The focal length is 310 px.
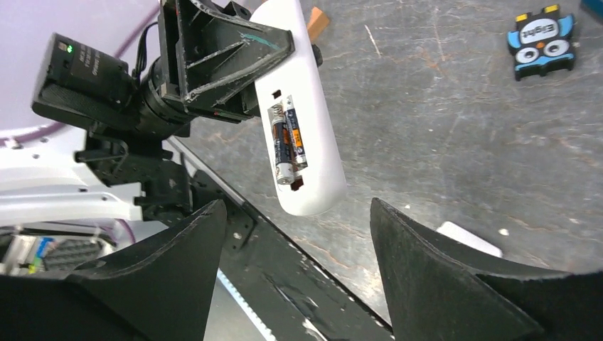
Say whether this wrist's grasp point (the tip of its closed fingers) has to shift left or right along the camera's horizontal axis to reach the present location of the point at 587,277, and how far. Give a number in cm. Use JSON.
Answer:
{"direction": "right", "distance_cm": 3.9}

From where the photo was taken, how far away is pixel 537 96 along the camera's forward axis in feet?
1.037

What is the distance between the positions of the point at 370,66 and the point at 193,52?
297 millimetres

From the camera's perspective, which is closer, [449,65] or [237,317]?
[449,65]

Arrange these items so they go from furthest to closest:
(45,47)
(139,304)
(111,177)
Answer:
(45,47), (111,177), (139,304)

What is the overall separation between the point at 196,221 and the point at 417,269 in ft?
0.250

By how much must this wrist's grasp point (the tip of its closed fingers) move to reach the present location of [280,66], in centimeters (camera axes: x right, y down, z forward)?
(-1.0, -8.1, 3.7)

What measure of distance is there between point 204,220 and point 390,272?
0.073m

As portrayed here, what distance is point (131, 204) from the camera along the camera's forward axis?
0.404 m

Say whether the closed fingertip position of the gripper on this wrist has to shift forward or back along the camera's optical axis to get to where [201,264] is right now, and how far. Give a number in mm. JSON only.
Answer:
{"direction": "back", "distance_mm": 37}

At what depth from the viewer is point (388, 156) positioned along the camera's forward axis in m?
0.393

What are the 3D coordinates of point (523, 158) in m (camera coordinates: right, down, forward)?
(0.227, -0.012, 0.310)

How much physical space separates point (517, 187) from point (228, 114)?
0.288 m

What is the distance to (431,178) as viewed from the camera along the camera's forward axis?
0.355m

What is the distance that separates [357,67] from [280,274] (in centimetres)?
32.2

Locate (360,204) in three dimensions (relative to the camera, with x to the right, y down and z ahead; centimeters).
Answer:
(7.9, 4.3, 39.8)

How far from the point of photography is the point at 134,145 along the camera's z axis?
12.03 inches

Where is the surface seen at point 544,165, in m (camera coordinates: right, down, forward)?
(0.240, -0.006, 0.298)

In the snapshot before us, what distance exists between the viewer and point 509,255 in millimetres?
296

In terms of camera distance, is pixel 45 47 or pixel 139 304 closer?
pixel 139 304

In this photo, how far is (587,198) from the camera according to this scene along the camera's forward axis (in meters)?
0.275

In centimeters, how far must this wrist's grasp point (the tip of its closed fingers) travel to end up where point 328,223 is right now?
27.6

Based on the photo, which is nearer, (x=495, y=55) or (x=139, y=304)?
(x=139, y=304)

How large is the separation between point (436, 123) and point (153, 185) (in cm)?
37.7

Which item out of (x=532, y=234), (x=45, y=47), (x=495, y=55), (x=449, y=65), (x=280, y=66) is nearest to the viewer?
(x=280, y=66)

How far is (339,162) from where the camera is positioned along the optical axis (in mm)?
176

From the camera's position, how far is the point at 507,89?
33.4cm
